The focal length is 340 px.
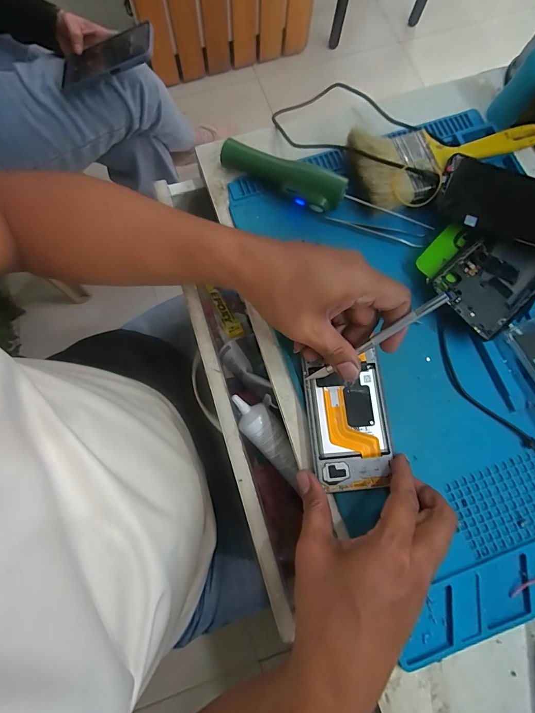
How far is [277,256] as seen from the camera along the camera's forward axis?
0.257 m

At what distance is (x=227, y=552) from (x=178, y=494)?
203 mm

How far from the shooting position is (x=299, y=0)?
1.156 m

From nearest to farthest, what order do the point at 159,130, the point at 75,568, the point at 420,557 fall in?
the point at 75,568, the point at 420,557, the point at 159,130

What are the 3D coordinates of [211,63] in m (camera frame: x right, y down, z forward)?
(-0.214, -1.127, 1.259)

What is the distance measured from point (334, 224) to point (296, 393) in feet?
0.606

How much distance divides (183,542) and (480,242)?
405 mm

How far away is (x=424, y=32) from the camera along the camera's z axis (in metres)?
1.392

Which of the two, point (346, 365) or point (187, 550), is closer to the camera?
point (346, 365)

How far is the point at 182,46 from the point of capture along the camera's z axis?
1173mm

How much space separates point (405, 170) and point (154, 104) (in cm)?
53.4

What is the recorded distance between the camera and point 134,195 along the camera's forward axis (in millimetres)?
285

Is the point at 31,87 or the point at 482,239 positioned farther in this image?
the point at 31,87

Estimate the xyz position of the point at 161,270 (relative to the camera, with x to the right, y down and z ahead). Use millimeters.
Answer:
(-91, -74, 288)

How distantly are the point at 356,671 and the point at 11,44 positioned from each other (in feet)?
3.281

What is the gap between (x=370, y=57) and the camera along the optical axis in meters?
1.359

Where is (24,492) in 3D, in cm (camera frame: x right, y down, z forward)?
(-14.6, 8.1, 20.4)

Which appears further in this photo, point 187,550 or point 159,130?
point 159,130

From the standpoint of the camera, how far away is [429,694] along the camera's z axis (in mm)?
299

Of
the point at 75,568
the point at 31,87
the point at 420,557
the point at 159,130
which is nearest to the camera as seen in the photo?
the point at 75,568

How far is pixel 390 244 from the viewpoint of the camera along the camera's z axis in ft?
1.193

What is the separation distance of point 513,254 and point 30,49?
85.6cm

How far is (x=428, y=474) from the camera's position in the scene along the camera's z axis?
327 mm
